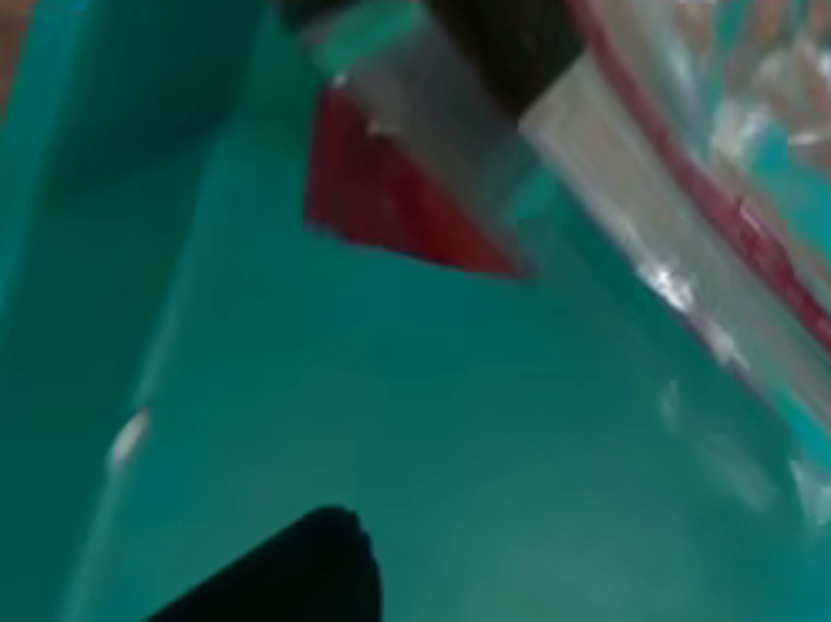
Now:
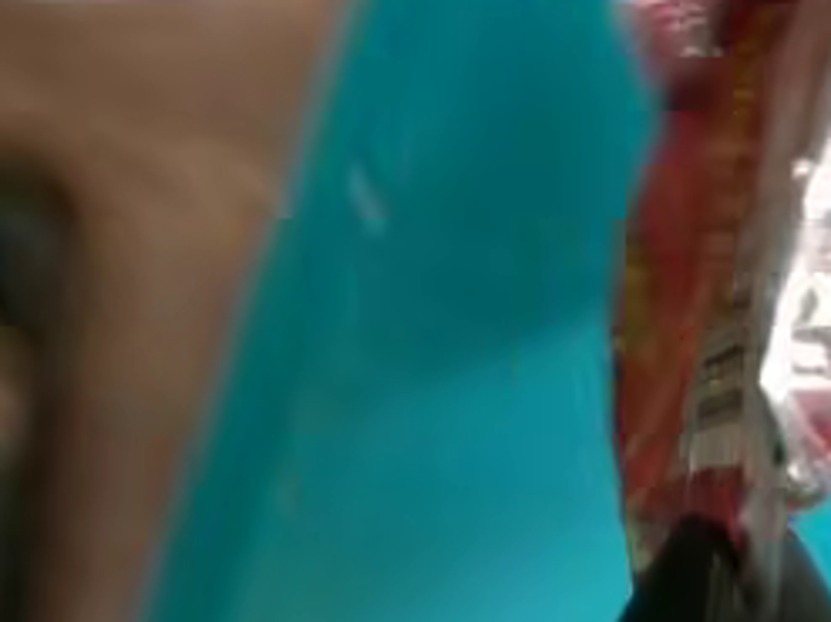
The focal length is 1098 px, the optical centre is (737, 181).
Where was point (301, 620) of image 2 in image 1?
out of view
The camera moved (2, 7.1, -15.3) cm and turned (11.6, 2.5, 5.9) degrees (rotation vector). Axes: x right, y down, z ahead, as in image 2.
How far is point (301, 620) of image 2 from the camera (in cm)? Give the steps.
Match in image 1: out of view, so can't triangulate
Depth by eye: about 27.4 cm
